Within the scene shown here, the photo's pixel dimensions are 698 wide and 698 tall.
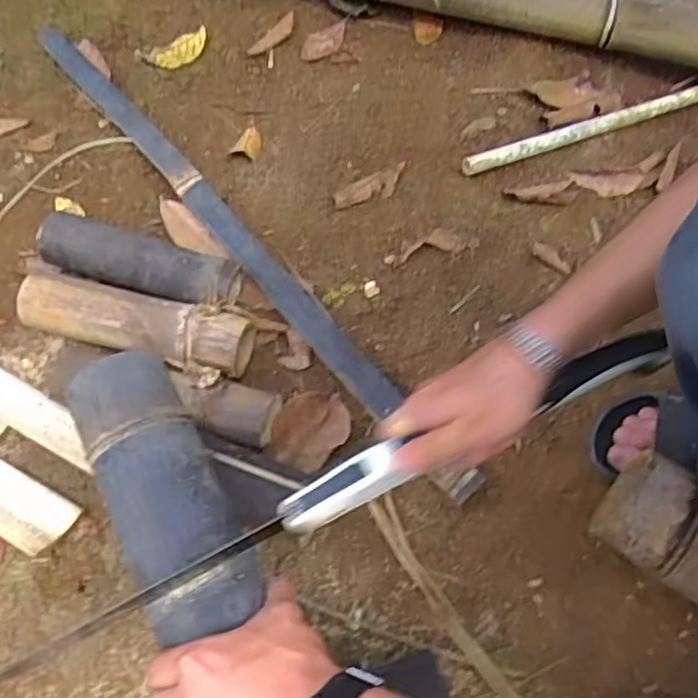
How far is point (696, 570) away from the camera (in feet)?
1.698

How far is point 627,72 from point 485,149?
0.271 metres

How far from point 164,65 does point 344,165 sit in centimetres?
32.3

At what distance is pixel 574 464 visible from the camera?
0.655m

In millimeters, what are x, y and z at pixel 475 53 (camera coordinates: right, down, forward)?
(182, -426, 914)

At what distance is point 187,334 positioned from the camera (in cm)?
67.1

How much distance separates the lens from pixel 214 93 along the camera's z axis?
0.910m

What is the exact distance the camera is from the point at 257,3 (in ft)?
3.156

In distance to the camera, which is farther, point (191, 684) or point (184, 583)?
point (184, 583)

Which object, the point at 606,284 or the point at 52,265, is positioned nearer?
the point at 606,284

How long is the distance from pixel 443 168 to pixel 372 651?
576mm

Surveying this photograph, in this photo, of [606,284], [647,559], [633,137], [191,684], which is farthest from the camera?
[633,137]

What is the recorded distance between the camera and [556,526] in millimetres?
632

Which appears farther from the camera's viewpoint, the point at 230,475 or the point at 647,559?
the point at 230,475

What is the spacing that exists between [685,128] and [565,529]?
59.2 centimetres

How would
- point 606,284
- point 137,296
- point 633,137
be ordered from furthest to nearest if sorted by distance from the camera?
point 633,137 > point 137,296 > point 606,284

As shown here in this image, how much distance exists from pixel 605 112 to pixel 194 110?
0.566 m

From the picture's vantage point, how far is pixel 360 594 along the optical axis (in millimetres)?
606

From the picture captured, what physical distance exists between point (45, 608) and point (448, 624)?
14.40 inches

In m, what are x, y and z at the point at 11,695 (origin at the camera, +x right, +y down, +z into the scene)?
(-0.286, 0.295, 0.558)

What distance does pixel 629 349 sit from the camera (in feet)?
1.547

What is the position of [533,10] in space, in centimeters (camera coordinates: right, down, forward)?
(25.3, -46.5, 86.9)

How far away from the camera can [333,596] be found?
0.605 metres
